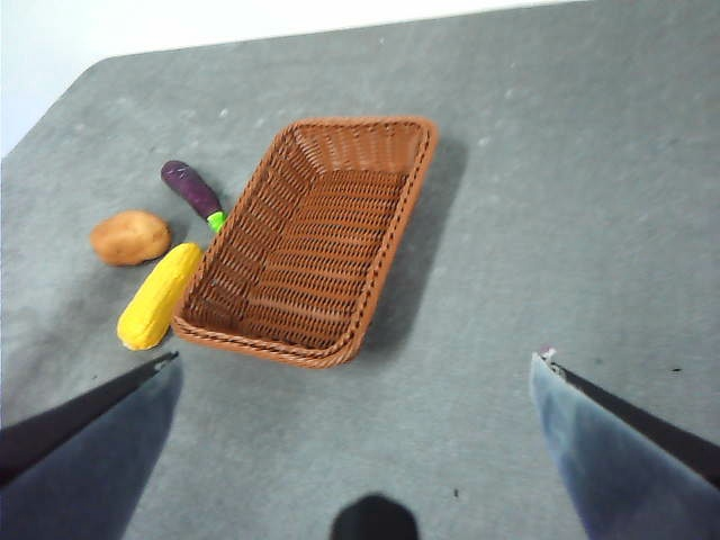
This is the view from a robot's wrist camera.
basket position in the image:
(x=315, y=235)
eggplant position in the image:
(x=191, y=190)
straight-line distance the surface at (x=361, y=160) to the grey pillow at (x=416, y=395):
Not visible.
